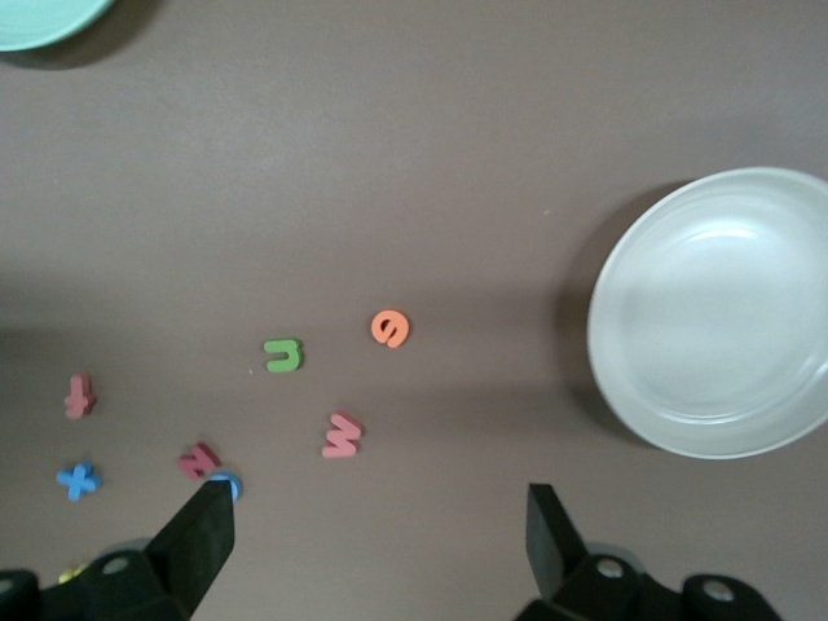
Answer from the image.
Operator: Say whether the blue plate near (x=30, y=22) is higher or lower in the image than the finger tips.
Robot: higher
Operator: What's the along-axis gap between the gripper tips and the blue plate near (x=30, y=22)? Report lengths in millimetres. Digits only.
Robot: 174
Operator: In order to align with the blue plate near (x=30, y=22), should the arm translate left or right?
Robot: left
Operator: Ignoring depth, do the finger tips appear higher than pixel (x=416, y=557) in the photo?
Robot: yes
